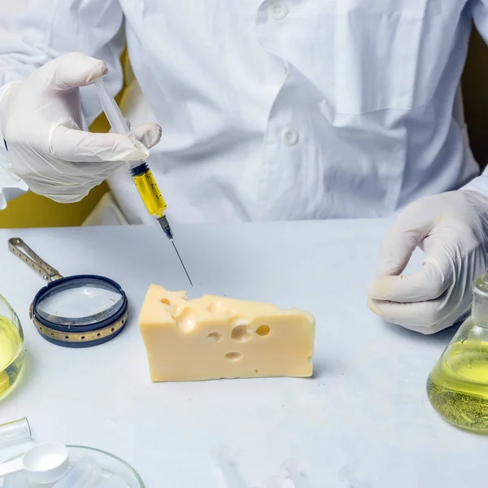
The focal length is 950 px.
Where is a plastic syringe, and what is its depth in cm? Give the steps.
Pixel: (137, 167)
Edges: (97, 80), (191, 285)
Size in the image = √((191 − 97)² + (285 − 80)²) = 226 px
Actual size ≈ 15.6 cm
Distance from the camera = focal length × actual size / size in the image = 950 × 15.6 / 226 = 65.6 cm
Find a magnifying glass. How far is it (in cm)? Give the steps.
Pixel: (74, 304)
Edges: (8, 246), (117, 334)
Size in the image = √((117 − 8)² + (334 − 246)²) = 140 px
Actual size ≈ 9.7 cm
Distance from the camera = focal length × actual size / size in the image = 950 × 9.7 / 140 = 65.8 cm
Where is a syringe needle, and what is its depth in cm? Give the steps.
Pixel: (181, 262)
Edges: (172, 239), (192, 285)
Size in the image = √((192 − 172)² + (285 − 239)²) = 50 px
Actual size ≈ 3.9 cm
Distance from the camera = focal length × actual size / size in the image = 950 × 3.9 / 50 = 74.1 cm
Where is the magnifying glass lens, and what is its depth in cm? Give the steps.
Pixel: (80, 302)
Edges: (36, 307), (124, 297)
Size in the image = √((124 − 36)² + (307 − 297)²) = 89 px
Actual size ≈ 6.2 cm
Distance from the camera = focal length × actual size / size in the image = 950 × 6.2 / 89 = 66.2 cm
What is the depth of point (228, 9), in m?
0.794
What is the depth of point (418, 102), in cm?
80.4
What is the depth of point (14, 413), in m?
0.591
